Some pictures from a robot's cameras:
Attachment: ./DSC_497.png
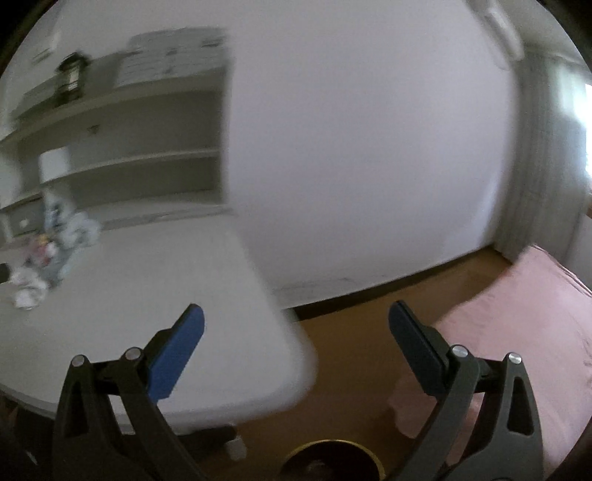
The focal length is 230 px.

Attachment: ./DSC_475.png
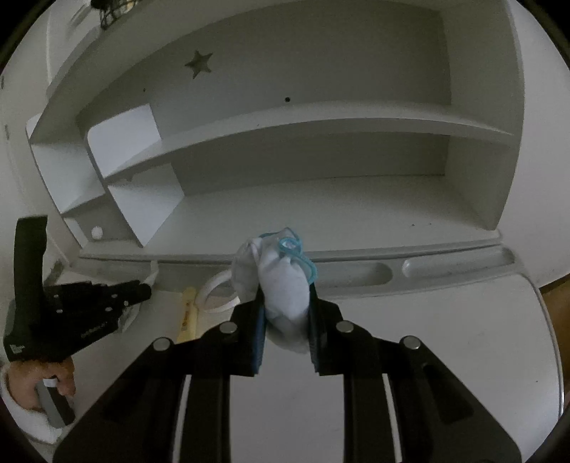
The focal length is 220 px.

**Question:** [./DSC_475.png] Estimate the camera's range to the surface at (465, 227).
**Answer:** 217mm

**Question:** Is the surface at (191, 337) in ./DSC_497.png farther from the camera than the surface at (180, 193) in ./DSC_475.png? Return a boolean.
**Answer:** false

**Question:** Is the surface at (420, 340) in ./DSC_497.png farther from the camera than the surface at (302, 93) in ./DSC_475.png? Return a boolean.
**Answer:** false

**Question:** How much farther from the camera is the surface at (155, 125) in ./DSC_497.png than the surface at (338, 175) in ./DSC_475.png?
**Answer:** 120mm

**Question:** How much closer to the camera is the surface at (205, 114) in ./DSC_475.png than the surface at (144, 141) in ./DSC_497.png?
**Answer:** 182mm

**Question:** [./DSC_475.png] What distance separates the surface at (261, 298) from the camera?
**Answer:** 99mm

